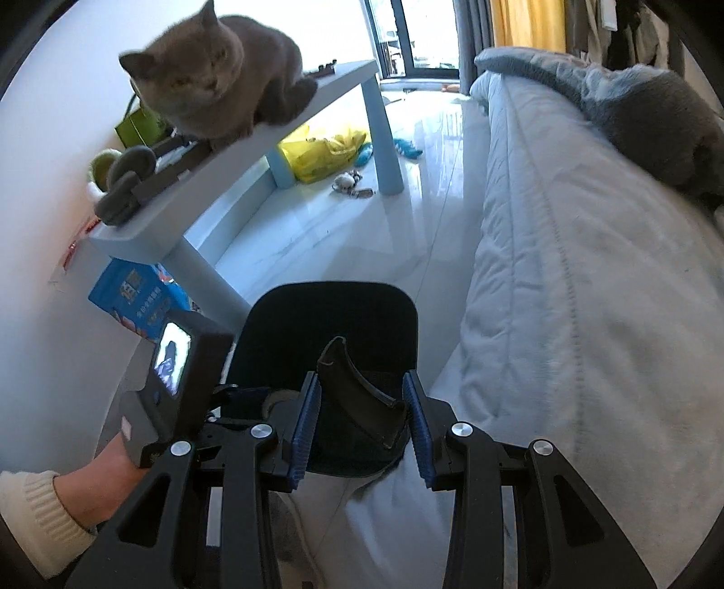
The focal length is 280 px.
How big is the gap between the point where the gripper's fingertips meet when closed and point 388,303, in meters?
0.19

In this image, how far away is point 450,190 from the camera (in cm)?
82.3

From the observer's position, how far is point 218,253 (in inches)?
34.95

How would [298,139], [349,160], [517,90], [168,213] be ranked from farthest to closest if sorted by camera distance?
[349,160] → [298,139] → [517,90] → [168,213]

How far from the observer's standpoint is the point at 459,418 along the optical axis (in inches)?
6.28

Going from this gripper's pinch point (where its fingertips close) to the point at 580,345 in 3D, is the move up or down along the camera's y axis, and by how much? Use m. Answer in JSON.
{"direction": "up", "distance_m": 0.019}

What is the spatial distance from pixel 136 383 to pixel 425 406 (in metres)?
0.88

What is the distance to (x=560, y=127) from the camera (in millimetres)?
202

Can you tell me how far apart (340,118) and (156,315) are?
1037mm

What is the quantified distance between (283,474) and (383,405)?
0.170ft

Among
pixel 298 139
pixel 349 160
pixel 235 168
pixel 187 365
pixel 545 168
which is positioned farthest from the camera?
pixel 349 160

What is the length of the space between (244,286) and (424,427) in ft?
2.64

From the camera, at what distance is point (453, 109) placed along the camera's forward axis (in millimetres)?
1224

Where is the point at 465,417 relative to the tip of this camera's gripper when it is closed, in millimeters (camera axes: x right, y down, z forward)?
(64, 33, 25)

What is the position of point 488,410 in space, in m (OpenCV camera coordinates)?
(0.071, 0.058, 0.136)

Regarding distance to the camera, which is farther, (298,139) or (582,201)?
(298,139)

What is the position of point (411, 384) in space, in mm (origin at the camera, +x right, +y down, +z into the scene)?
(19, 31, 104)

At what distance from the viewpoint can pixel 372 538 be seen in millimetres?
150

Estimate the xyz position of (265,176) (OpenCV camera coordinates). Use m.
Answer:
(-0.382, -0.518, 0.988)

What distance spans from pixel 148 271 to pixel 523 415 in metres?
0.73

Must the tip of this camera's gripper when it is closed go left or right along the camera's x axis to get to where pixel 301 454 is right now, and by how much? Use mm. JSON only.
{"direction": "left", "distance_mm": 19}

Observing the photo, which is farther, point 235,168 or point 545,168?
point 235,168

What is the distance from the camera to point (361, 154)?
39.12 inches

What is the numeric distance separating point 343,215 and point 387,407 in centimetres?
82.2

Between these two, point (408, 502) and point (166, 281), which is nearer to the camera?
point (408, 502)

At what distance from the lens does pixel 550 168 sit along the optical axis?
17.2 cm

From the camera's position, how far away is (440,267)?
0.67 metres
